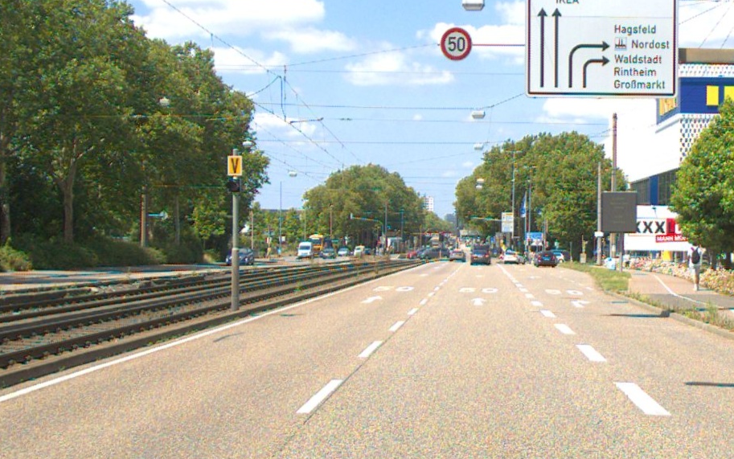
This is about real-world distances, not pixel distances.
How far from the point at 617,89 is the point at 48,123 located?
45.4 meters

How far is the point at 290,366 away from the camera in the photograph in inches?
674

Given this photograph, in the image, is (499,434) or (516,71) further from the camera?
(516,71)

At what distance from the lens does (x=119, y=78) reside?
232ft

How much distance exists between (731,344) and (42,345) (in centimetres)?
1163

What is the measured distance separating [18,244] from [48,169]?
10766mm

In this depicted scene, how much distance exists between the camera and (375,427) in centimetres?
1149

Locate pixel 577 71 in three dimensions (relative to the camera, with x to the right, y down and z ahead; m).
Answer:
(4.82, -3.45, 29.46)

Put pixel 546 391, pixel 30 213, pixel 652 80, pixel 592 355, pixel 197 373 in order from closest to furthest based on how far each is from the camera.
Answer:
pixel 546 391, pixel 197 373, pixel 592 355, pixel 652 80, pixel 30 213

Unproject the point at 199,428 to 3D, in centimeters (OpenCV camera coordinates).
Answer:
(-143, 164, 1141)

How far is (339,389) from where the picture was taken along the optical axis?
562 inches

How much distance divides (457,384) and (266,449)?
16.5 feet

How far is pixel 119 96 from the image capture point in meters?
70.6

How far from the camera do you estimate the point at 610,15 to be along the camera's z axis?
1157 inches

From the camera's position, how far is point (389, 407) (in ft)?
42.1

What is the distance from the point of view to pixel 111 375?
15.8 m

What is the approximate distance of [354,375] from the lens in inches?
624

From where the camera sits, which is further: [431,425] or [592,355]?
[592,355]

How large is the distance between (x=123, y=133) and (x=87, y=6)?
8402 millimetres

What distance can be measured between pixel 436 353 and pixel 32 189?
59.1 metres

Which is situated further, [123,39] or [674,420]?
[123,39]

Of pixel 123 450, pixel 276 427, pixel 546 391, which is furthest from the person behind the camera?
pixel 546 391

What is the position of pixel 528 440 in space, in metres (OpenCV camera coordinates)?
(1.33, 1.65, 10.62)
